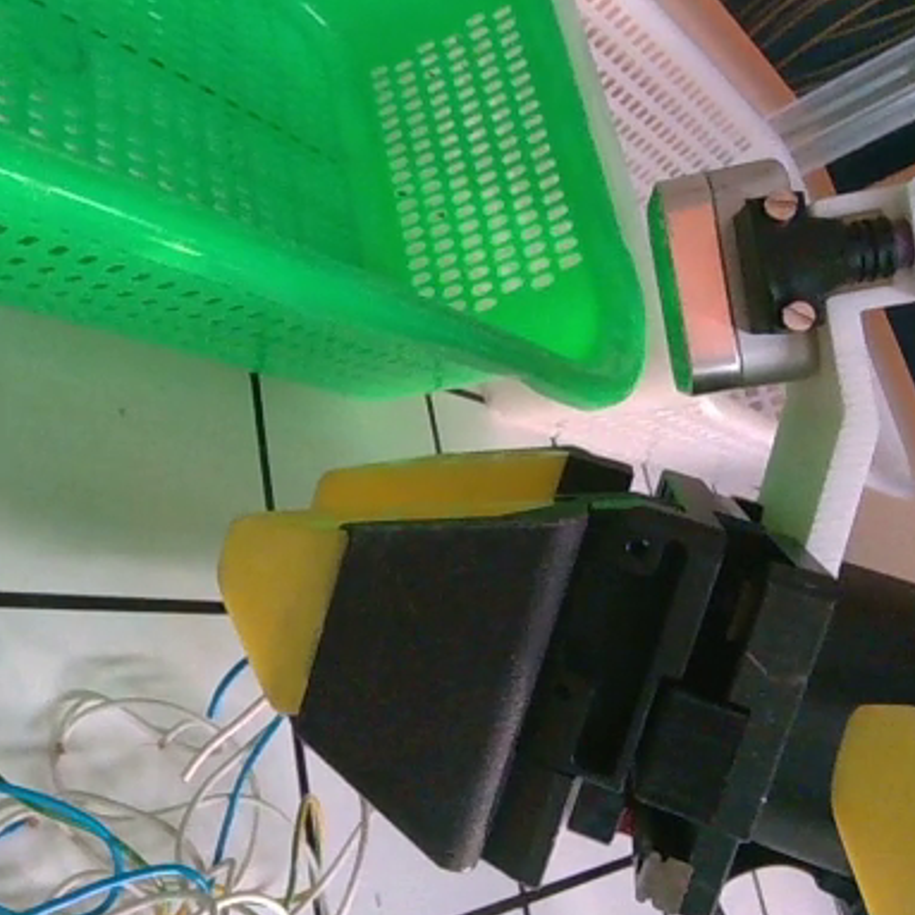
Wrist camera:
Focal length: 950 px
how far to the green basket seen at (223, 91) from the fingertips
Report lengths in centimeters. approx. 31.2 cm
